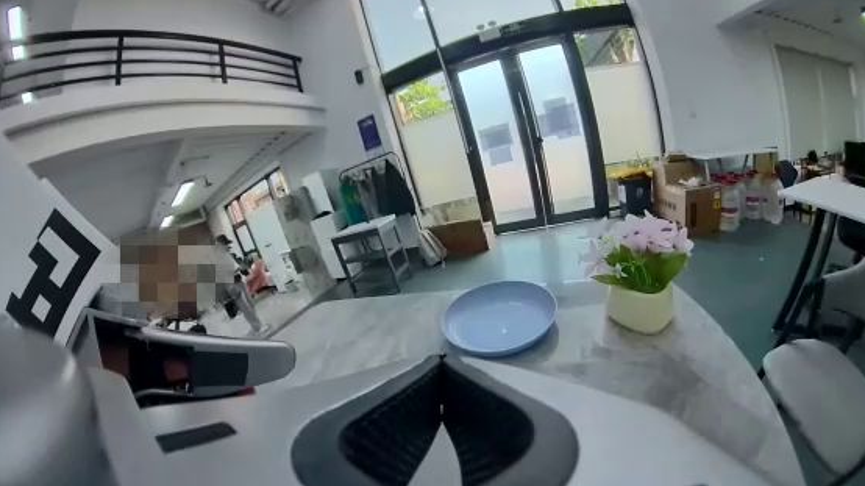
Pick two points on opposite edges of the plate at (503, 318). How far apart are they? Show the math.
Real size ≈ 23.9 cm
Edges: (442, 319), (553, 319)
Size in the image = 553 - 442 = 111 px
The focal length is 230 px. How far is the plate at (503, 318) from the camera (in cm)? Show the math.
Depth = focal length * real size / size in the image = 230 * 23.9 / 111 = 49.5 cm
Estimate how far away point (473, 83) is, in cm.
265.2
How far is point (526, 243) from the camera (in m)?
2.70
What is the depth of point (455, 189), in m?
3.20
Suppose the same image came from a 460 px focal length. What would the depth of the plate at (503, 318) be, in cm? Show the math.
Depth = focal length * real size / size in the image = 460 * 23.9 / 111 = 99.0 cm
